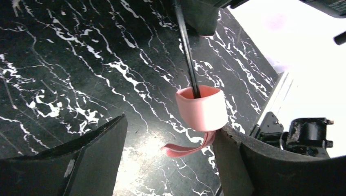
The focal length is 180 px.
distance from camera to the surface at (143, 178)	29.8 centimetres
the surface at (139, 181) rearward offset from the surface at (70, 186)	22.5 centimetres
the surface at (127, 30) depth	35.5 centimetres
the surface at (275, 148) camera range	8.4 centimetres
